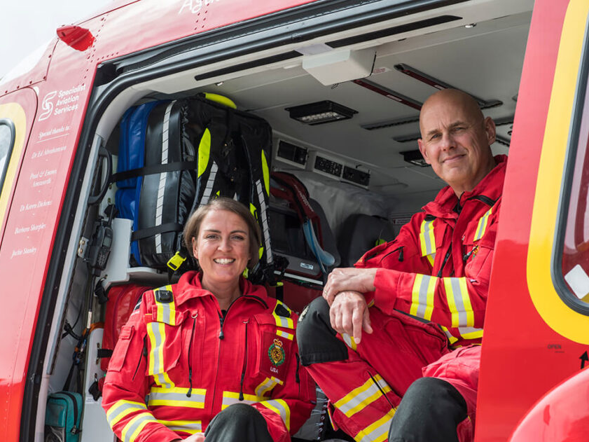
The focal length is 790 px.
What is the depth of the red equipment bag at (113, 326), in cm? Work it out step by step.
Opposite edges: (148, 286), (102, 370)
Real span ≈ 43.5 cm
Span in pixels = √((148 - 102)² + (370 - 286)²) = 96 px
Depth = focal length · real span / span in pixels = 790 · 43.5 / 96 = 358.0 cm
